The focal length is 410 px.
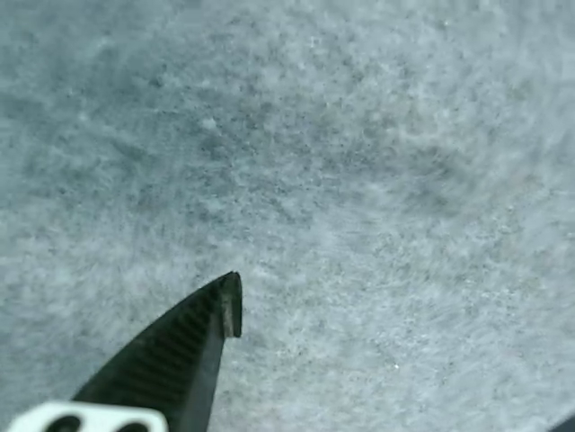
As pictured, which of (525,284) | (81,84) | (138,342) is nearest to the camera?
(138,342)

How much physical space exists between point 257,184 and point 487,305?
102 mm

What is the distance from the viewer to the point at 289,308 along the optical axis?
0.505 ft

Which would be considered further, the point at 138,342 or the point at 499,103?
the point at 499,103

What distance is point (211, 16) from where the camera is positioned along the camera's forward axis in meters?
0.133

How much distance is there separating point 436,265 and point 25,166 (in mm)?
150

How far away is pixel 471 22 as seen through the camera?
141 mm

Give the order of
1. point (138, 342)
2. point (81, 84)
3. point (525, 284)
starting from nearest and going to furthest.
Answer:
point (138, 342) < point (81, 84) < point (525, 284)

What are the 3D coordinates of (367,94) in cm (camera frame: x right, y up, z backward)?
(3.0, 4.1, -14.2)

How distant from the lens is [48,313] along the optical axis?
0.483 feet

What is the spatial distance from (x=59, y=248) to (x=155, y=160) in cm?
4.6

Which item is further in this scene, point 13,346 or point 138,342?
point 13,346

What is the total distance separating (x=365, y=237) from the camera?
0.152m

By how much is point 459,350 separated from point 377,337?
0.034 metres

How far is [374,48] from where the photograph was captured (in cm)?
13.9

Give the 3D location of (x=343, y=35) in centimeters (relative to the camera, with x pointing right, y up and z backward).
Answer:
(2.1, 5.9, -13.7)

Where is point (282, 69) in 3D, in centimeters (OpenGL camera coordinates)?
(0.1, 4.8, -13.7)

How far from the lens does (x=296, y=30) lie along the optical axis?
136 mm

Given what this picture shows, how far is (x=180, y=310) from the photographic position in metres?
0.110

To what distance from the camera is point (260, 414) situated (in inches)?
6.33

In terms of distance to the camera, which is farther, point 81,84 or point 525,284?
point 525,284

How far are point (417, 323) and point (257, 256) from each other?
0.225 ft

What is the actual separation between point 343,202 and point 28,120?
0.360 ft
